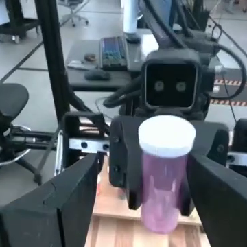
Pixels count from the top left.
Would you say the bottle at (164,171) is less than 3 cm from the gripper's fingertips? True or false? true
